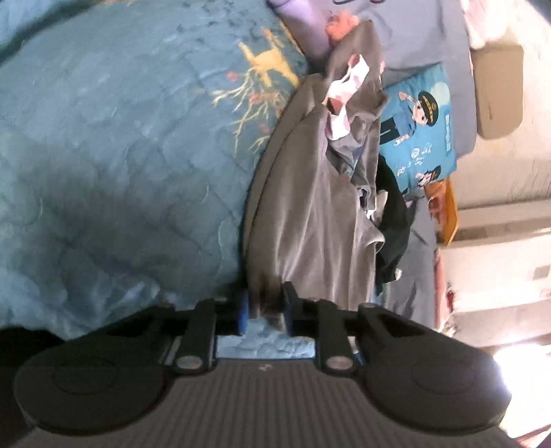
Depth to the surface at (477, 242), please. Round it. Answer in a sentence.
In this image, the depth of the surface at (477, 242) is roughly 91 centimeters.
Could you estimate how far the surface at (415, 85) is from the camera? Round it. Answer in a sentence.
Along the camera's viewing axis, the surface at (415, 85) is 54 centimeters out.
More than 70 centimeters between the camera and the surface at (338, 36)?
Nope.
What is the depth value of the surface at (181, 419)? Round it. Answer in a sentence.
The camera sees the surface at (181, 419) at a depth of 4 centimeters.
Give the depth of the surface at (395, 85) relative to the camera. Round it. Answer in a sentence.
The depth of the surface at (395, 85) is 56 centimeters.
